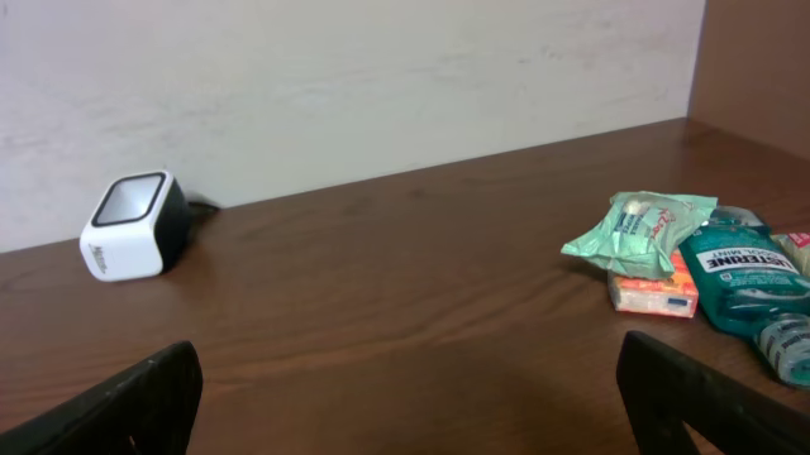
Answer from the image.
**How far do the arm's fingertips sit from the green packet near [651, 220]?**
295 millimetres.

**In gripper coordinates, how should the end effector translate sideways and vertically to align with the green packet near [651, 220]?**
191 millimetres to the right, 56 millimetres down.

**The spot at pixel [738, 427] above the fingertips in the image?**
No.

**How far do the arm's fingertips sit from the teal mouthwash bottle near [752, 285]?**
302 millimetres.

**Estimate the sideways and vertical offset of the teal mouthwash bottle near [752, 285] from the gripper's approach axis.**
239 millimetres to the right, 81 millimetres down.

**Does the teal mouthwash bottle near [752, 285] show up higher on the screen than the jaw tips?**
Yes.

